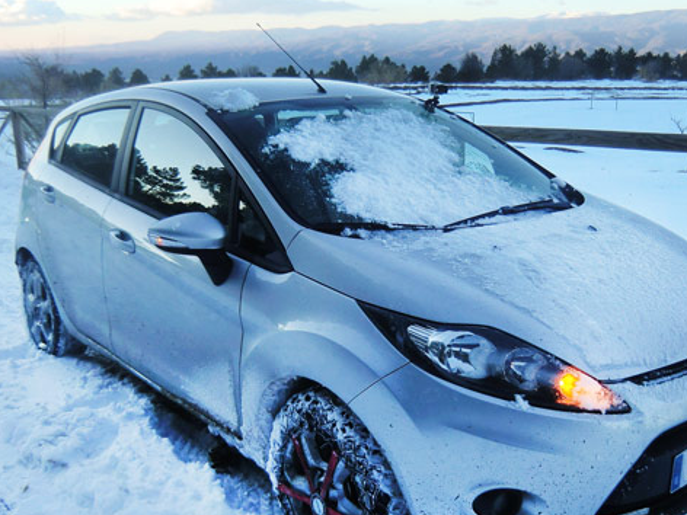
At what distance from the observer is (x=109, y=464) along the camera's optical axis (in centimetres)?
300

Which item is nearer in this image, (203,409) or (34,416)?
(203,409)

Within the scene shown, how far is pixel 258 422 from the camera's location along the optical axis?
250 centimetres

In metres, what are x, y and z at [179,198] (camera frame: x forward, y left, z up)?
(2.89, 0.66, 0.24)

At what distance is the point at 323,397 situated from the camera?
2.23 m

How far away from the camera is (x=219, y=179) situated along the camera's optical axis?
270 cm

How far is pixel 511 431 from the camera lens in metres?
1.88

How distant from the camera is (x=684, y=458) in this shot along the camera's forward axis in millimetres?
2017

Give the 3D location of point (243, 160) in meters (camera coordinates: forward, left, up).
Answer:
(2.63, 0.37, 0.36)

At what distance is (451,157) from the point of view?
10.2 ft

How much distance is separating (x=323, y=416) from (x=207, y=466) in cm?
103

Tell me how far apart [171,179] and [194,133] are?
9.1 inches

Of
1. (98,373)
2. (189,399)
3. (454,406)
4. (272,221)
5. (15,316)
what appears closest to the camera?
(454,406)

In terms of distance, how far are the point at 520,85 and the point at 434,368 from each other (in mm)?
50954

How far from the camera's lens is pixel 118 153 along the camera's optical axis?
3362 millimetres

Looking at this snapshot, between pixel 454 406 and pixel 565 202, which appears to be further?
pixel 565 202

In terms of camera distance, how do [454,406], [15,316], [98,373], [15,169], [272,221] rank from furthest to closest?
[15,169]
[15,316]
[98,373]
[272,221]
[454,406]

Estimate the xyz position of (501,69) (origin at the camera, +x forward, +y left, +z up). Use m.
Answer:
(63.15, -14.28, 17.01)

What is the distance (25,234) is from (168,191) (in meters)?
1.65

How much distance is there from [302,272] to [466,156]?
1.24 metres

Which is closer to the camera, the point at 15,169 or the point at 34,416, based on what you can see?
the point at 34,416

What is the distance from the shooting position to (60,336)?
4.06 metres

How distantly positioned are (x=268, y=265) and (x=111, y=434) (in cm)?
140
